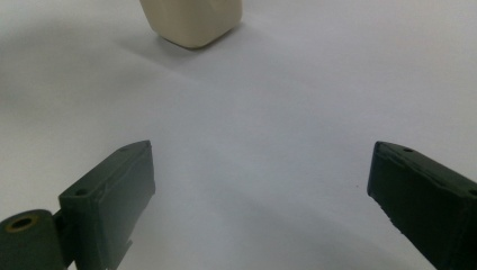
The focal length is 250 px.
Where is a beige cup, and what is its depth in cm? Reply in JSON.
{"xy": [189, 21], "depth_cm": 21.2}
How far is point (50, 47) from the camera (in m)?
0.277
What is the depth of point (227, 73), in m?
0.213
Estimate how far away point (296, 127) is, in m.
0.167
